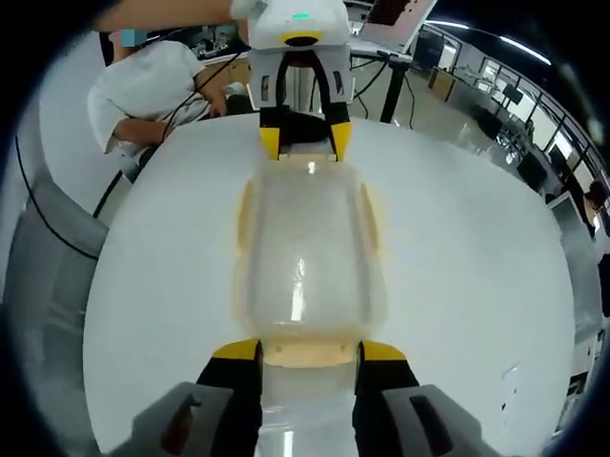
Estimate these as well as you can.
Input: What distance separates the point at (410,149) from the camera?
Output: 28.7 cm.
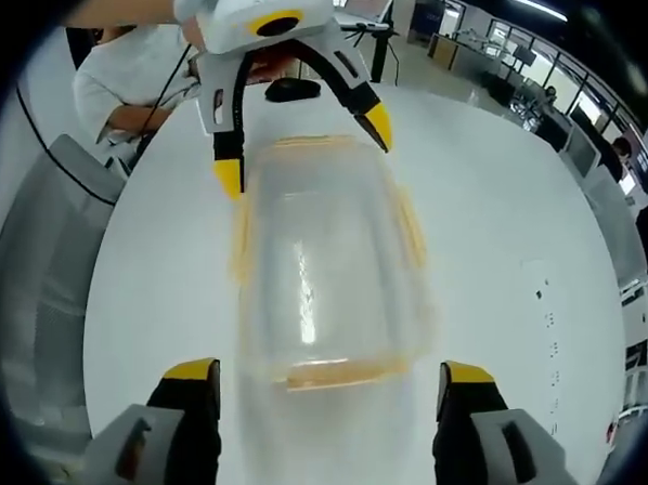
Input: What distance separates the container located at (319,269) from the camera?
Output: 20.0 cm.
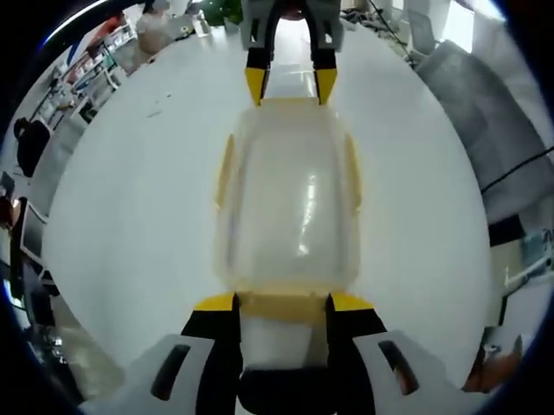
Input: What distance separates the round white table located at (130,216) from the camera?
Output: 18.6 cm.
